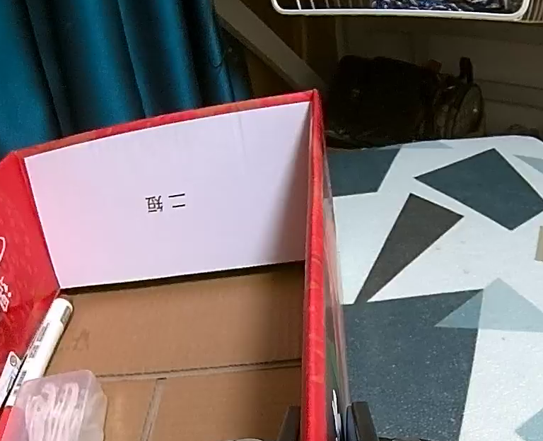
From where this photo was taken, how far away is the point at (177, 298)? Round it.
0.38 metres.
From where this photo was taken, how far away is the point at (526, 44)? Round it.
0.98 metres.
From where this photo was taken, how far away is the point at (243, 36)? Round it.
0.87 metres.
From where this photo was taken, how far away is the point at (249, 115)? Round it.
0.35 metres.
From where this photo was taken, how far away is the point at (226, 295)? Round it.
0.37 metres.
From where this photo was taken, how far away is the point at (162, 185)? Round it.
0.37 metres.
